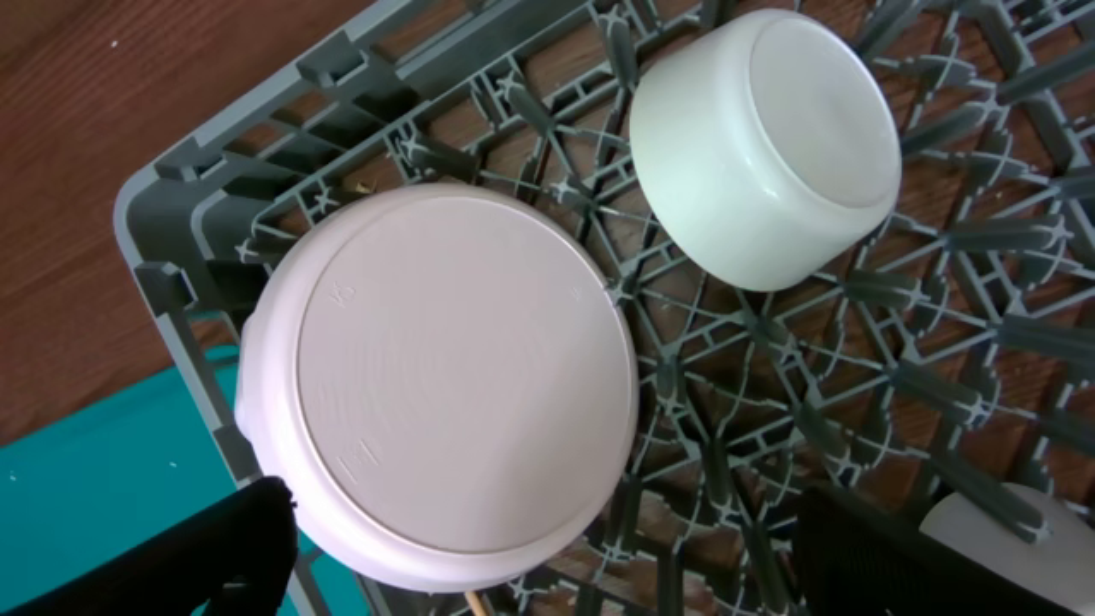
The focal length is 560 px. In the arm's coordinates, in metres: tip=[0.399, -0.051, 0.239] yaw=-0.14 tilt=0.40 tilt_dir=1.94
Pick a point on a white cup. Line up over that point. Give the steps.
White cup: pixel (765, 151)
Where the gripper would land: (618, 345)
Error right in the image ~ 0.055 m
Error up in the image ~ 0.081 m
Image right, in the arm's axes = (cos(yaw), sin(yaw)) = (cos(-0.14), sin(-0.14)) = (0.990, -0.140)
Image up, in the arm's axes = (-sin(yaw), cos(yaw)) = (0.140, 0.990)
Move = error right * image right + error up * image up = 0.055 * (0.990, -0.140) + 0.081 * (0.140, 0.990) = (0.066, 0.072) m
New position = tip + move = (0.399, -0.051) + (0.066, 0.072) = (0.465, 0.021) m
Length of the move = sqrt(0.066**2 + 0.072**2) = 0.098 m
Lined up already (within 0.02 m)? 0.098 >= 0.02, so no
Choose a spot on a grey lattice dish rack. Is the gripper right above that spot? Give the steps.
Grey lattice dish rack: pixel (827, 382)
Where the gripper would land: (618, 345)
Error right in the image ~ 0.111 m
Error up in the image ~ -0.023 m
Image right, in the arm's axes = (cos(yaw), sin(yaw)) = (cos(-0.14), sin(-0.14)) = (0.990, -0.140)
Image up, in the arm's axes = (-sin(yaw), cos(yaw)) = (0.140, 0.990)
Move = error right * image right + error up * image up = 0.111 * (0.990, -0.140) + (-0.023) * (0.140, 0.990) = (0.107, -0.038) m
New position = tip + move = (0.399, -0.051) + (0.107, -0.038) = (0.506, -0.089) m
Length of the move = sqrt(0.107**2 + (-0.038)**2) = 0.114 m
Lined up (within 0.02 m)? 0.114 >= 0.02, so no
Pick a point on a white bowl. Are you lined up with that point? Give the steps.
White bowl: pixel (438, 394)
Where the gripper would land: (618, 345)
Error right in the image ~ -0.067 m
Error up in the image ~ -0.012 m
Image right, in the arm's axes = (cos(yaw), sin(yaw)) = (cos(-0.14), sin(-0.14)) = (0.990, -0.140)
Image up, in the arm's axes = (-sin(yaw), cos(yaw)) = (0.140, 0.990)
Move = error right * image right + error up * image up = -0.067 * (0.990, -0.140) + (-0.012) * (0.140, 0.990) = (-0.068, -0.002) m
New position = tip + move = (0.399, -0.051) + (-0.068, -0.002) = (0.331, -0.053) m
Length of the move = sqrt((-0.068)**2 + (-0.002)**2) = 0.068 m
Lined up (within 0.02 m)? 0.068 >= 0.02, so no
